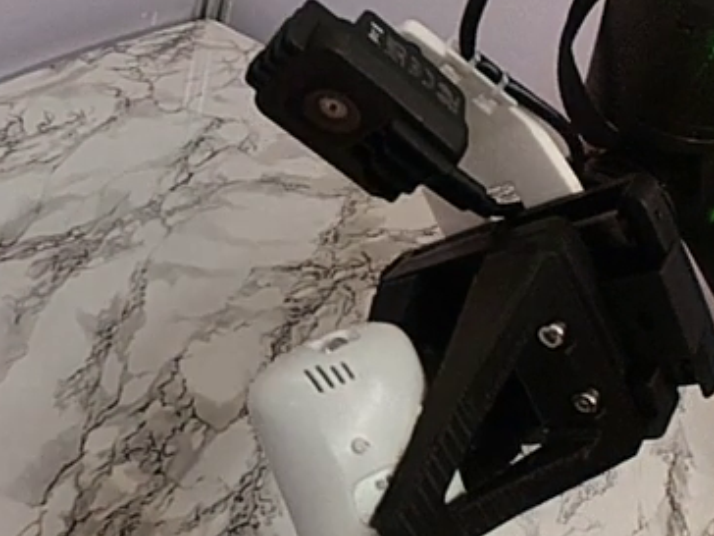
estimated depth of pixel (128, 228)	44.3cm
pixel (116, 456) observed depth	31.4cm
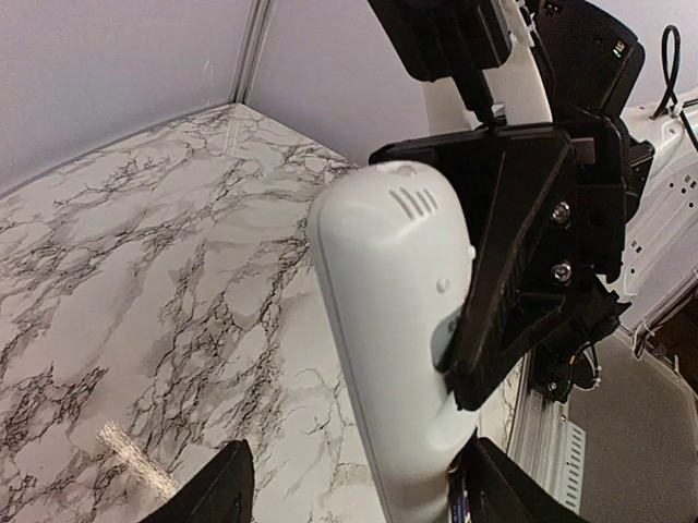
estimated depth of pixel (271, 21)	64.1cm
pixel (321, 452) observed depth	29.7cm
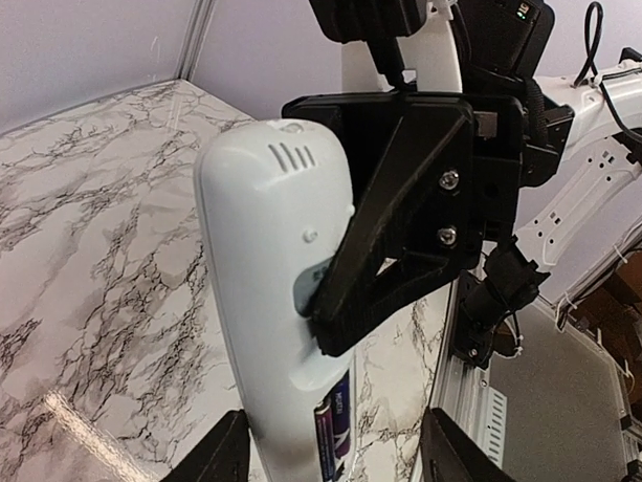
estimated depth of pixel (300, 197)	7.1cm
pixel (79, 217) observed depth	35.4cm
